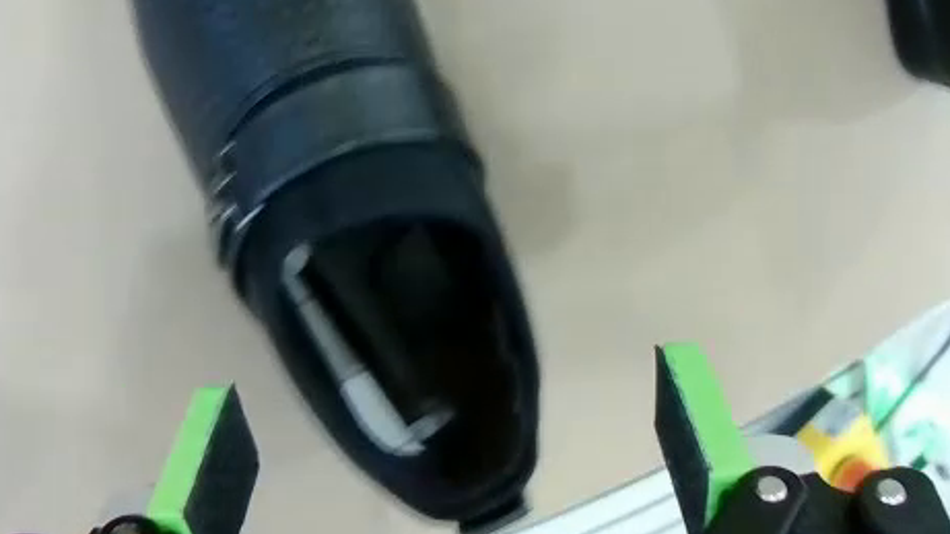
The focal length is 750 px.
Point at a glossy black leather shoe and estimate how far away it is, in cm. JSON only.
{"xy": [314, 110], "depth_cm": 18.4}
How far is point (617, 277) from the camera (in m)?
0.30
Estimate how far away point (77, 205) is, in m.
0.25
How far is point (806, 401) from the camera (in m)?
0.51
